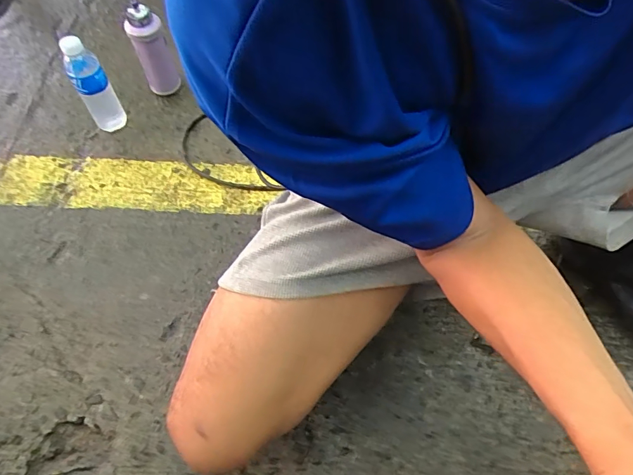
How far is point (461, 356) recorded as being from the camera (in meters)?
0.63

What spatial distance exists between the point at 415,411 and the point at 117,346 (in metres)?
0.42

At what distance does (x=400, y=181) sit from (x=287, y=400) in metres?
0.28

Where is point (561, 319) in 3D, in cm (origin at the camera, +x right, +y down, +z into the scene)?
(15.9, 5.3, 28.5)

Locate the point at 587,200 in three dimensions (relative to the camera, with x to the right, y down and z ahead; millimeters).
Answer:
(274, -38, 441)

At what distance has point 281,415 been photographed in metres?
0.45

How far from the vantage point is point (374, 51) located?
0.20 meters

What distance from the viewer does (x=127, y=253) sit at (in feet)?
2.30

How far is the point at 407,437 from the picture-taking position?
575 millimetres

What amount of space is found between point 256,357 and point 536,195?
0.32m

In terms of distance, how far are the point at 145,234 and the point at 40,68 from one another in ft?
1.60

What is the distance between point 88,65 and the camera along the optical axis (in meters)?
0.76

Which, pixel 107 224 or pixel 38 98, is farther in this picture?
pixel 38 98

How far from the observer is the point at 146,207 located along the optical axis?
0.75 m

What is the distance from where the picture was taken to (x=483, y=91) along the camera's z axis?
9.39 inches

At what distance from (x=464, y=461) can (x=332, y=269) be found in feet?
1.09

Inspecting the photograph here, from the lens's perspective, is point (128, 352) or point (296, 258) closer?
point (296, 258)

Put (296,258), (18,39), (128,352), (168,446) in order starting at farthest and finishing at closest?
1. (18,39)
2. (128,352)
3. (168,446)
4. (296,258)

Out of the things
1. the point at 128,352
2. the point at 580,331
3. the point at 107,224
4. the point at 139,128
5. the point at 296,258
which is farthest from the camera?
the point at 139,128

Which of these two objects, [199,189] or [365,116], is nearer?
[365,116]

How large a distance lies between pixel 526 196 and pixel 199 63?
339 millimetres

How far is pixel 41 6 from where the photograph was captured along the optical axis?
1.04 m

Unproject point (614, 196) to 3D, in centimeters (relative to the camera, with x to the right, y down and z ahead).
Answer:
(29.7, -4.0, 43.6)
